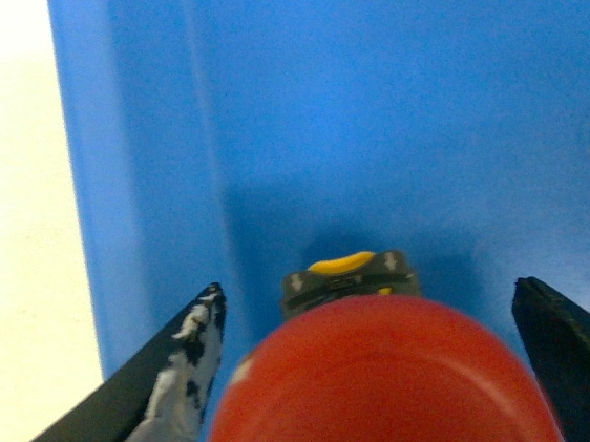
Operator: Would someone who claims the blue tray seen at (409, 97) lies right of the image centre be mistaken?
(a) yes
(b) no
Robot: b
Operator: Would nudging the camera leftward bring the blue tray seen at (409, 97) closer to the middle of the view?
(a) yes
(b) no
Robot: b
